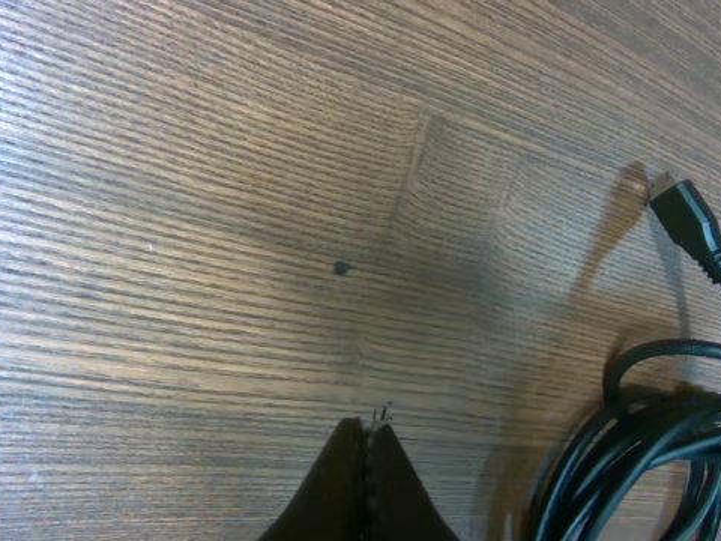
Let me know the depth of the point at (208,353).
About 13.8 cm.
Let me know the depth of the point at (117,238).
About 12.4 cm.
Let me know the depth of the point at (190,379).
About 13.7 cm.
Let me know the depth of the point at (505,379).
About 18.0 cm.
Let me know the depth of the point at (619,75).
About 17.5 cm.
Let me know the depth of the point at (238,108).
About 12.9 cm.
